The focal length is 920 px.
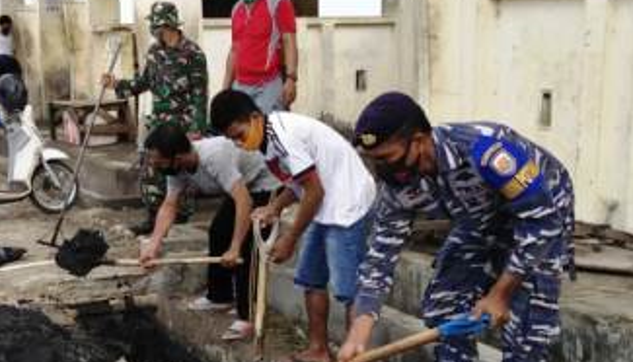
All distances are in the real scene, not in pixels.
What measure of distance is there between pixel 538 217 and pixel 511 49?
11.5 ft

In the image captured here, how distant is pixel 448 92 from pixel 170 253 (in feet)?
7.85

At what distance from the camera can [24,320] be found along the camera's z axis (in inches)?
235

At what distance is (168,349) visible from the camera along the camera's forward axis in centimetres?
605

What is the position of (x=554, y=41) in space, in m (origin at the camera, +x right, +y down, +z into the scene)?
(1.57, -0.92, 6.12)

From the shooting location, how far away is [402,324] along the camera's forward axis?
4.83 metres

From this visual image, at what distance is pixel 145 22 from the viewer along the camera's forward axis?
34.7 feet

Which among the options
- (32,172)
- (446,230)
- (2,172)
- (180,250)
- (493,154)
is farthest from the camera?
(2,172)

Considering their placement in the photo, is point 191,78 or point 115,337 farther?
point 191,78

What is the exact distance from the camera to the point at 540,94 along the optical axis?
6.30 m

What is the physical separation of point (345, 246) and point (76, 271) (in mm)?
2038

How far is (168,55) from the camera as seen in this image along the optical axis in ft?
25.3

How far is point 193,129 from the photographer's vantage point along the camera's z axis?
785 cm

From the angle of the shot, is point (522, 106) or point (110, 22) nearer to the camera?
point (522, 106)

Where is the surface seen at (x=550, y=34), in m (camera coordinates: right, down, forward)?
(1.55, -0.97, 6.15)

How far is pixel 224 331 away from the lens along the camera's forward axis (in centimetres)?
559

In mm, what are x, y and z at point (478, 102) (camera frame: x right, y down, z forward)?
(1185, -577, 6791)

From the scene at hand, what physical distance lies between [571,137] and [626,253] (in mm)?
1091

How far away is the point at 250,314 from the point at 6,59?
7.71 m

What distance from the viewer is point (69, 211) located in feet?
32.3

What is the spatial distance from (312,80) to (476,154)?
7869 mm

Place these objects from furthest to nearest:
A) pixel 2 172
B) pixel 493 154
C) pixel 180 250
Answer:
pixel 2 172 > pixel 180 250 > pixel 493 154

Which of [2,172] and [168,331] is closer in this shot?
[168,331]
